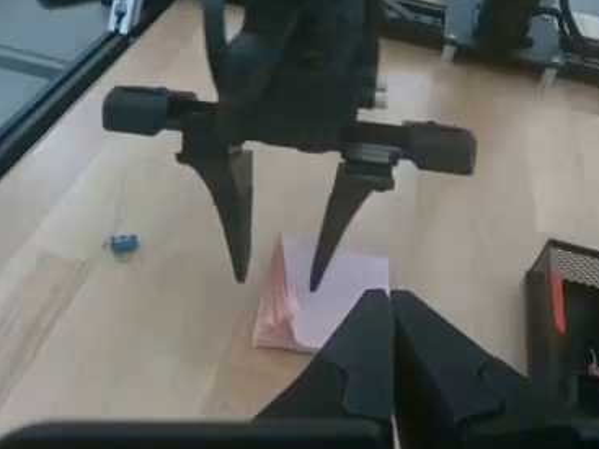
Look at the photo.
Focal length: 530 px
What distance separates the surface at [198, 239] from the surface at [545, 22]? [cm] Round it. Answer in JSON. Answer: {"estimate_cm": 46}
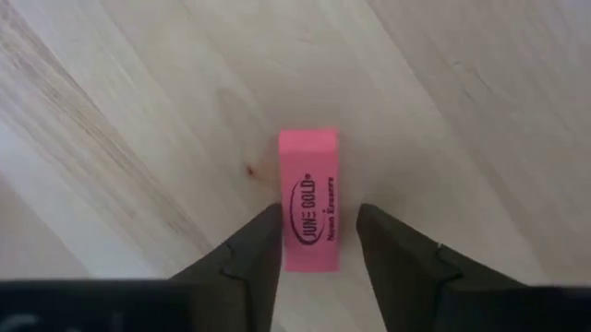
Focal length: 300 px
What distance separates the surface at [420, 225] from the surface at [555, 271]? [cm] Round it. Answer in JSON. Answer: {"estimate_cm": 5}
